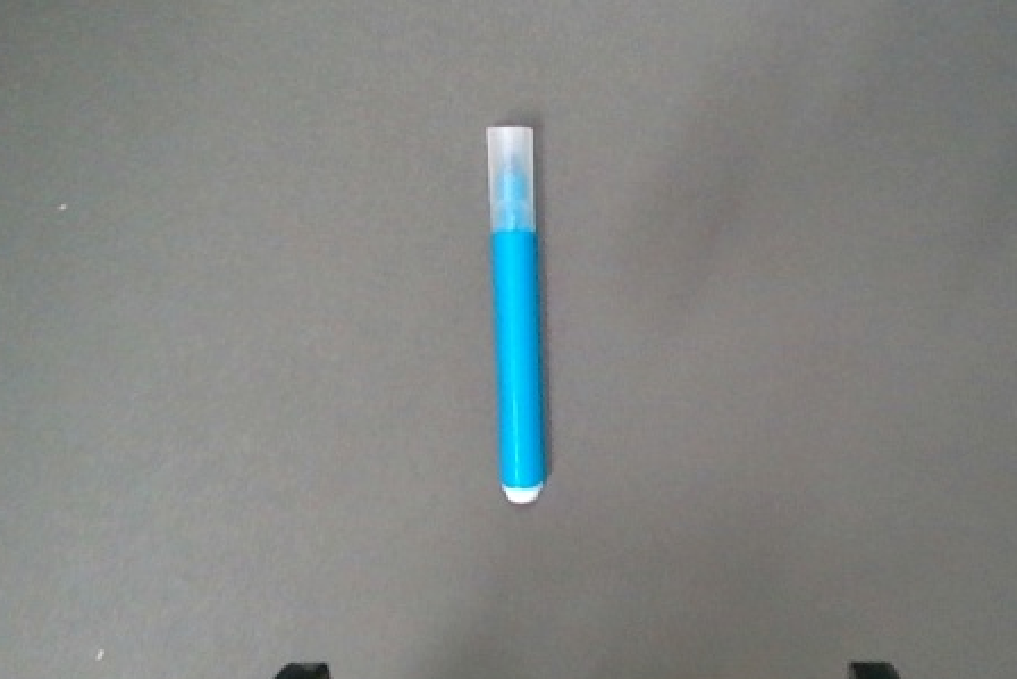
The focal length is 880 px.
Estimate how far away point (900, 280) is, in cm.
32.3
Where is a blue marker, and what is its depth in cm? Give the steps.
Pixel: (511, 144)
Opposite edges: (509, 127), (524, 502)
Span in the image = sqrt((524 - 509)^2 + (502 - 127)^2) = 375 px
Real span: about 13.0 cm
Distance = focal length * real span / span in the image = 880 * 13.0 / 375 = 30.5 cm
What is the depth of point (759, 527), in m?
0.340
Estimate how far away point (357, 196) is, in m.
0.300
